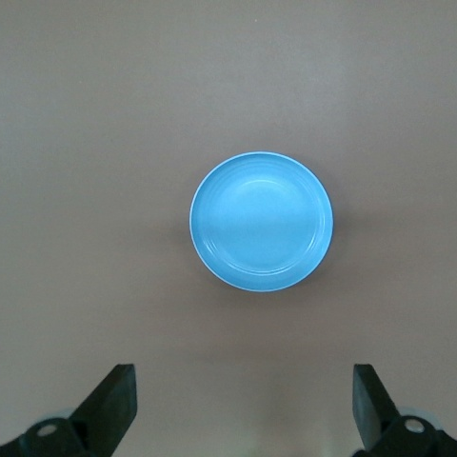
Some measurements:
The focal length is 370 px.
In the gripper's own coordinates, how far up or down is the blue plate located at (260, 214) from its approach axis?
The gripper should go 56 mm up.
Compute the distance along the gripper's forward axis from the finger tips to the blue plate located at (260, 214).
363 mm along the approach axis.
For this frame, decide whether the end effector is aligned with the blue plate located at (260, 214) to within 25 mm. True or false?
False.
